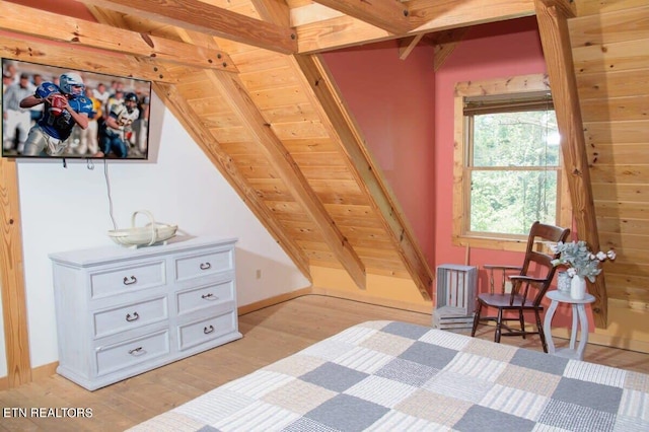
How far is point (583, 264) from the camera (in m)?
3.008
